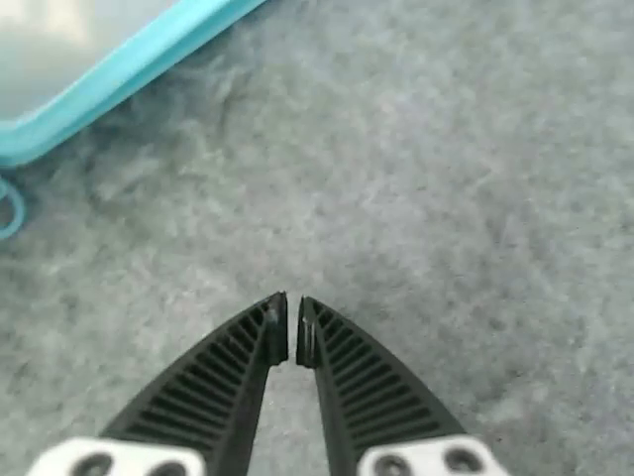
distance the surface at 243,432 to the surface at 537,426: 0.153 m.
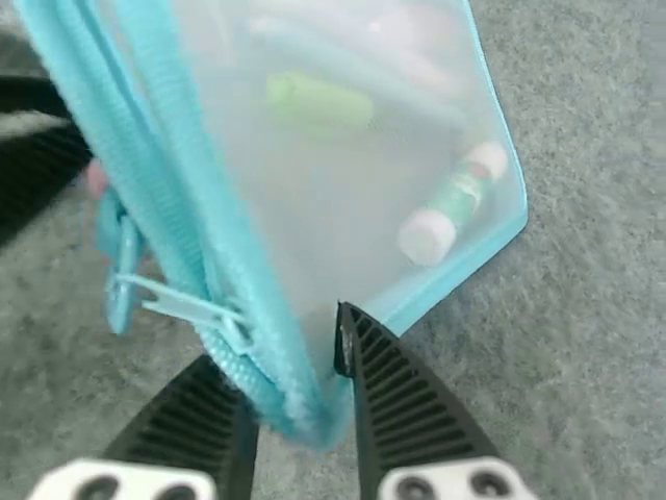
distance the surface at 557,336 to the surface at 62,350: 0.230 m.
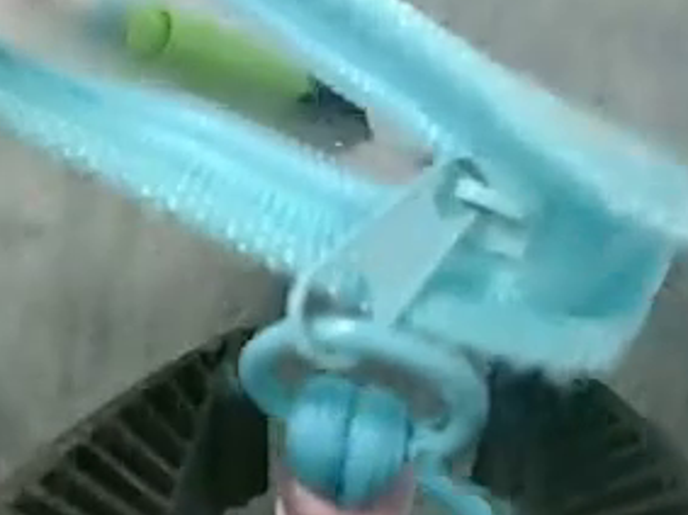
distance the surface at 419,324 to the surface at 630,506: 0.026 m.
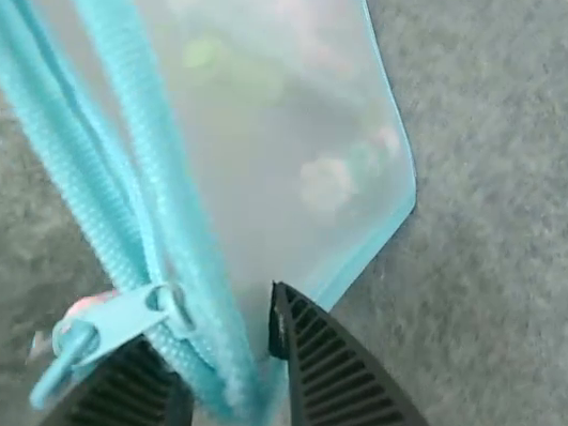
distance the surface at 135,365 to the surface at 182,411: 0.014 m.
